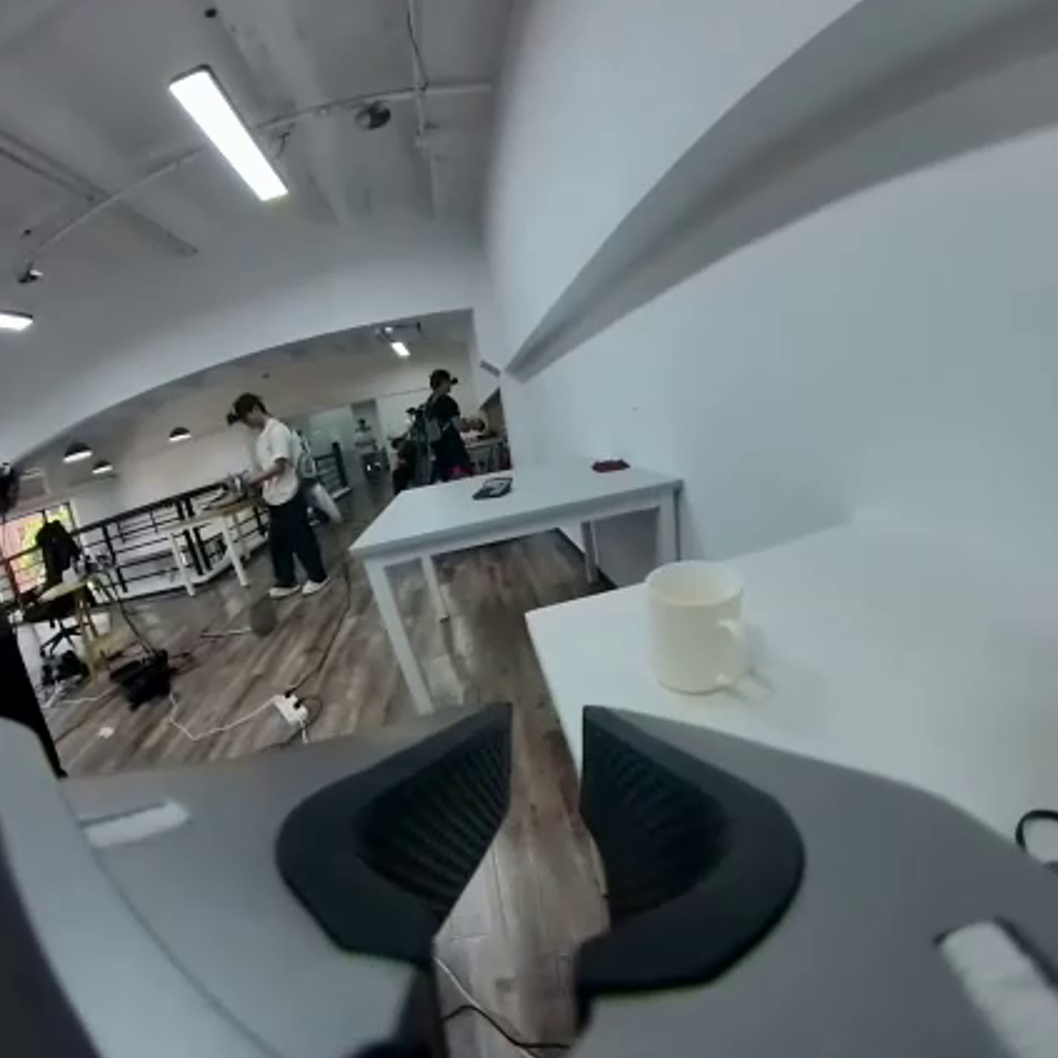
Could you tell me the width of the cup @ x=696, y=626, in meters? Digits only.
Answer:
0.075
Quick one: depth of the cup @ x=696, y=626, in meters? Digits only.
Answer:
0.281
